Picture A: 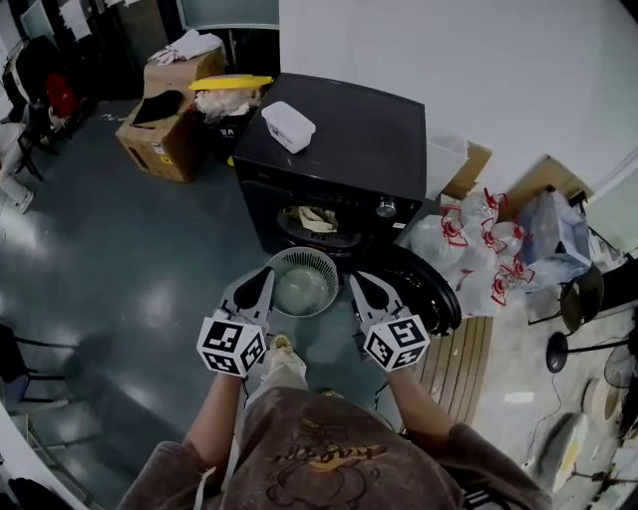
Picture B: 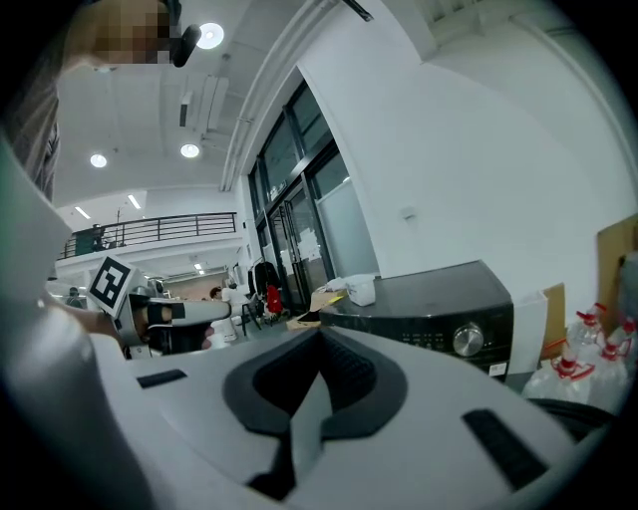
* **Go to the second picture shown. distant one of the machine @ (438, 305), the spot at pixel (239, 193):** spot at pixel (239, 193)
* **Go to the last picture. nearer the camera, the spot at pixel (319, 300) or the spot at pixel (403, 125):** spot at pixel (403, 125)
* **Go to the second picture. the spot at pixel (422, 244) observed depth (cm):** 97.3
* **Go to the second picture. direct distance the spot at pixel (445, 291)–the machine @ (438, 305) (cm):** 9.2
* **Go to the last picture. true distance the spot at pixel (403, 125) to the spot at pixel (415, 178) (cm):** 46.5
